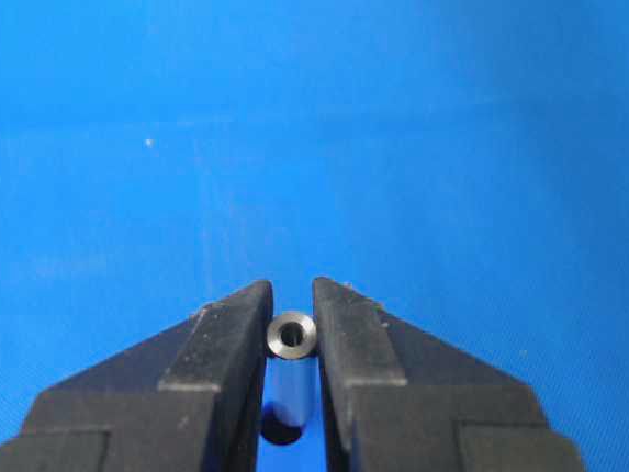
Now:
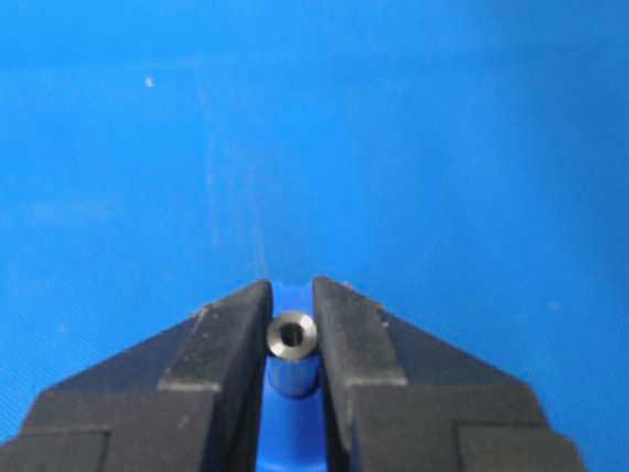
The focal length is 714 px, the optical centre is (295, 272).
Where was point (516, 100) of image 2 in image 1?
[490, 159]
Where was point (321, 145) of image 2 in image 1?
[308, 203]
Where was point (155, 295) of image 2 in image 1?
hidden
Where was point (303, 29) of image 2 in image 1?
[292, 93]
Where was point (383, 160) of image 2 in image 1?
[366, 217]
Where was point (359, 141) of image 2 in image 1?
[343, 199]
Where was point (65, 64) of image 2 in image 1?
[71, 128]
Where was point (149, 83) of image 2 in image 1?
[149, 146]
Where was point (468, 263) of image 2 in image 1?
[443, 315]
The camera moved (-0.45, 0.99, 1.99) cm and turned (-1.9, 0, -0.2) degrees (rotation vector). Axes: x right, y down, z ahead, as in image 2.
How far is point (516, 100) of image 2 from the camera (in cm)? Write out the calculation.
In image 1: (490, 159)
Lens distortion: small
Corrected for the turn = (490, 159) rotated by (1.9, 0, 0.2) degrees = (492, 135)
Parallax in y = 135 − 100 = 35 px
Pixels from centre = 135 − 272 = -137 px
Depth = (focal length × move down − pixels from centre × move ahead) / parallax = (714 × 0.99 − (-137) × 1.99) / 35 = (706.86 − (-272.63)) / 35 = 979.49 / 35 = 28.0 cm
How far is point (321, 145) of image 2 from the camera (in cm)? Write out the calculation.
In image 1: (308, 203)
Lens distortion: small
Corrected for the turn = (308, 203) rotated by (1.9, 0, 0.2) degrees = (308, 179)
Parallax in y = 179 − 145 = 34 px
Pixels from centre = 179 − 272 = -93 px
Depth = (focal length × move down − pixels from centre × move ahead) / parallax = (714 × 0.99 − (-93) × 1.99) / 34 = (706.86 − (-185.07)) / 34 = 891.93 / 34 = 26.2 cm
